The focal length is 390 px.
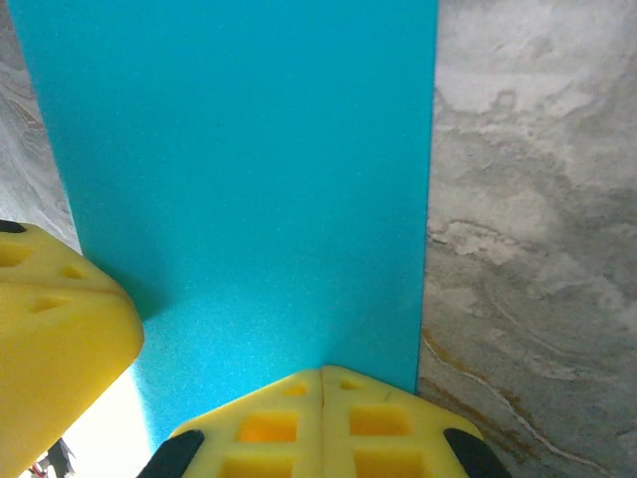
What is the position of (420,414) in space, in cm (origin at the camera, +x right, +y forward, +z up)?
(1.8, 6.8, -3.1)

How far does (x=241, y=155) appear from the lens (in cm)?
8.0

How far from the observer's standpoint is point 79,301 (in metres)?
0.075

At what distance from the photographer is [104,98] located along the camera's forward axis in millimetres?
93

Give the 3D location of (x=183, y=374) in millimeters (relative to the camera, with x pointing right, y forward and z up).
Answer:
(-42, 120, -42)

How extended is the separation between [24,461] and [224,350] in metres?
0.047

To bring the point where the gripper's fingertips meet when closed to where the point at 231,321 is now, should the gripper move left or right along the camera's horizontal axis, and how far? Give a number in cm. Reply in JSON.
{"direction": "left", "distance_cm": 2.4}

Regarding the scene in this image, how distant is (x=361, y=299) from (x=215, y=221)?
3.9 cm

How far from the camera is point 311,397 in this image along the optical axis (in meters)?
0.075

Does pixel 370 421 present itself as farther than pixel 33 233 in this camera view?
No

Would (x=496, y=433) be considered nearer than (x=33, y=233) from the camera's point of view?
Yes

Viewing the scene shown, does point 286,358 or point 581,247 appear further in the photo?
point 286,358

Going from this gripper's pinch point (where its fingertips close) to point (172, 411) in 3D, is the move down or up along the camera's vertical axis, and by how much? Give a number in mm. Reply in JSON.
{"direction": "down", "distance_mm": 23}

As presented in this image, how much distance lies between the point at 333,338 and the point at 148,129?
6.4cm

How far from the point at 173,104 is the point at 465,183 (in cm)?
6.3

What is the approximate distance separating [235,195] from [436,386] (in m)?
0.057

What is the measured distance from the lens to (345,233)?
2.91 inches

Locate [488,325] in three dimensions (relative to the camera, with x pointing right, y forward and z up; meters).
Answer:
(0.028, 0.065, -0.014)

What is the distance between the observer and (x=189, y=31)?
0.249ft

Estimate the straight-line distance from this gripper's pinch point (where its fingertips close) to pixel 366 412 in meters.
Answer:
0.024

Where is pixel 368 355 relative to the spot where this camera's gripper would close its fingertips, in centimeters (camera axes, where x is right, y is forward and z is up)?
(0.9, -1.2, 1.1)

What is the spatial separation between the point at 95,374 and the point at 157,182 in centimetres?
4.5

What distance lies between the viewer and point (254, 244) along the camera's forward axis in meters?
0.087

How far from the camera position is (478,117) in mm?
56

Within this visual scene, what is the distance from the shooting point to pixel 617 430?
5.8 cm
